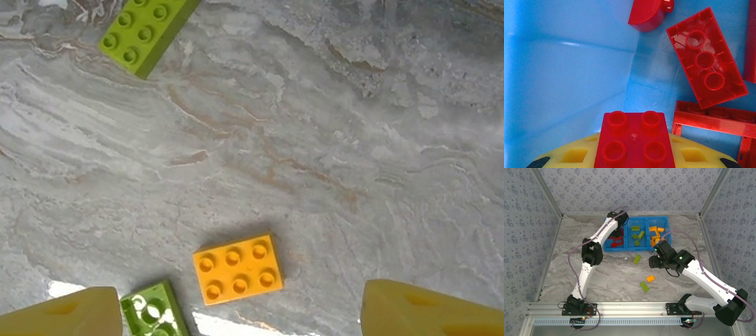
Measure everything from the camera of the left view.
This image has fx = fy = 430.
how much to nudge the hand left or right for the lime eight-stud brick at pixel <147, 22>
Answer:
Should be 55 mm left.
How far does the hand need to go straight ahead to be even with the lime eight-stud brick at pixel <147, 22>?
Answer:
It's 201 mm.
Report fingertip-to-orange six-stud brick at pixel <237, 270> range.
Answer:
Something like 160 mm.
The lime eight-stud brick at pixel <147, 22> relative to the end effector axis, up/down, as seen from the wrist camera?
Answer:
It's 25 mm up.
